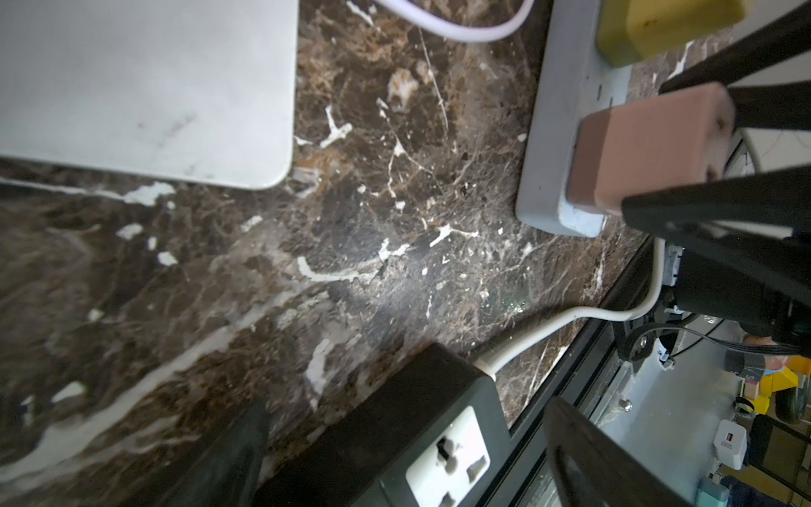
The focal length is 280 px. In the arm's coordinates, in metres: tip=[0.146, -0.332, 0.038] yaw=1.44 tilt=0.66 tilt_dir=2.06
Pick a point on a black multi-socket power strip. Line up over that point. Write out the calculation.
Black multi-socket power strip: at (394, 430)
Spot straight below the gripper: (365, 375)
Error right in the image ≈ 0.003 m
Error up in the image ≈ -0.012 m
Image right, in the arm's axes = (cos(yaw), sin(yaw)) = (cos(1.44), sin(1.44)) = (0.130, 0.991)
Image up, in the arm's axes = (-sin(yaw), cos(yaw)) = (-0.991, 0.130)
Move = error right × image right + error up × image up = 0.003 × (0.130, 0.991) + (-0.012) × (-0.991, 0.130) = (0.012, 0.001) m
Target = tip + move = (0.146, -0.332) + (0.012, 0.001) = (0.158, -0.331) m
Distance to move = √(0.012² + 0.001²) = 0.012 m
Already lined up (within 0.02 m)? 0.012 < 0.02, so yes
